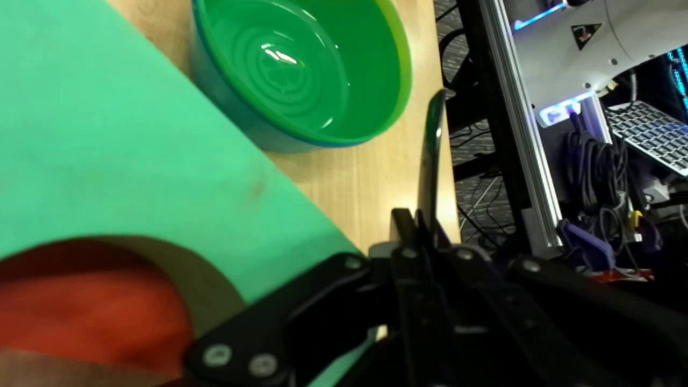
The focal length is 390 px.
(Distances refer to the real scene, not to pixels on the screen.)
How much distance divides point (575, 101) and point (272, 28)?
55.4 centimetres

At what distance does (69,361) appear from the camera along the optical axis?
153 mm

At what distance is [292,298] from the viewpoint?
0.102 m

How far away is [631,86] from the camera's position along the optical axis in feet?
2.671

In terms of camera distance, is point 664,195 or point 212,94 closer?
point 212,94

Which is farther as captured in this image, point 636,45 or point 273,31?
point 636,45

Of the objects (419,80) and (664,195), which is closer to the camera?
(419,80)

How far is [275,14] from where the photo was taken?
0.769 ft

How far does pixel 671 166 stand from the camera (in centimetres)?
70.2

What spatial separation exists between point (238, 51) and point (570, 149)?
2.045 ft

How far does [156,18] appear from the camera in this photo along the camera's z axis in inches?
8.28

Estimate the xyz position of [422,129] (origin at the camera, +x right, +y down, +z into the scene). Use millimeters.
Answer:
(62, -51, 312)

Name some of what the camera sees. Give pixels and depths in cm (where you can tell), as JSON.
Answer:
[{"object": "green bowl", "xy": [290, 70], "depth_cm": 23.5}, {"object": "dark handle", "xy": [431, 156]}, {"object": "red block", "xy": [97, 306]}, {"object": "green block", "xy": [124, 140]}]

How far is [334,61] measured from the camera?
25.0 centimetres

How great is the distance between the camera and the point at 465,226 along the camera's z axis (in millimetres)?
1949

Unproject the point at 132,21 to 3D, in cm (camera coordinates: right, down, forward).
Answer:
(-10.9, -8.8, 20.3)

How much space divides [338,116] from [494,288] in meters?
0.161

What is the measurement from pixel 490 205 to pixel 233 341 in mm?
2091
